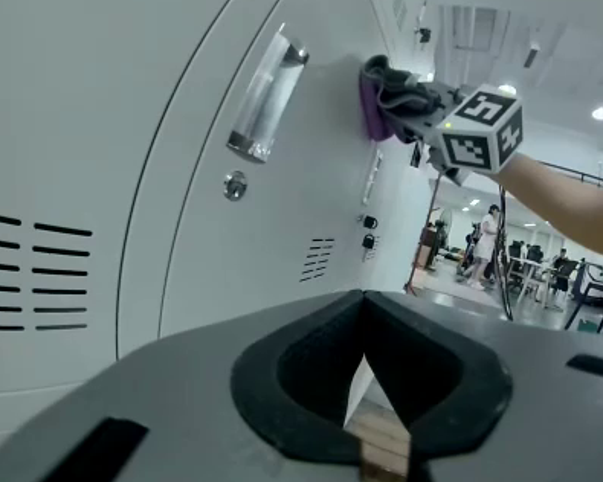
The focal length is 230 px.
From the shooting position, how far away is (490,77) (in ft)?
9.708

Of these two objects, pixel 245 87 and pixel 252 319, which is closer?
pixel 252 319

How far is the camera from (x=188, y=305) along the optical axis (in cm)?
17.7

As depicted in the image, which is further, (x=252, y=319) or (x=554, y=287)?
(x=554, y=287)

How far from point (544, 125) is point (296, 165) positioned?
23.727ft

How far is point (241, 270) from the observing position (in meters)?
0.213

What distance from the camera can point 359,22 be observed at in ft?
0.618

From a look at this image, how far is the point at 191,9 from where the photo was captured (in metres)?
0.085

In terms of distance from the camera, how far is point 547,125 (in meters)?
3.225

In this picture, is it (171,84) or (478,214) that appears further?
(478,214)

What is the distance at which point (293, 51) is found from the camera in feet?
0.490

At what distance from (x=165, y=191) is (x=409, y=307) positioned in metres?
0.142

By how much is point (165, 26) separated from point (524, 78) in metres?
5.851

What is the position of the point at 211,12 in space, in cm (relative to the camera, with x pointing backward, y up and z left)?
(-9.3, 12.5, 6.1)

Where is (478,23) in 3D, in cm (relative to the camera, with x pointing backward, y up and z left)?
(-198.9, 356.9, -284.7)

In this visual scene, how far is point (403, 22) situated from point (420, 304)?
0.481 metres

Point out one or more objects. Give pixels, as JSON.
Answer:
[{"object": "ceiling lamp", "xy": [600, 116]}]

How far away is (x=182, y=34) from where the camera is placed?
9.1cm
